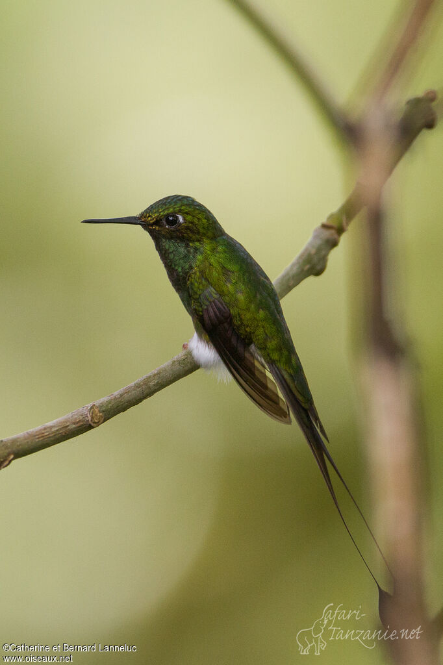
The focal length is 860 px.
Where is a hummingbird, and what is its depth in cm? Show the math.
Position in the image: (240, 321)
Endpoints: (163, 198), (386, 593)
Apparent size = sqrt((386 - 163)^2 + (593 - 198)^2) = 454 px
True size ≈ 10.4 cm
Distance = focal length * true size / apparent size = 860 * 10.4 / 454 = 19.7 cm
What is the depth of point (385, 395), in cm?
11.8
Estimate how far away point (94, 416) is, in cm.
15.2
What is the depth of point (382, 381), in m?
0.12
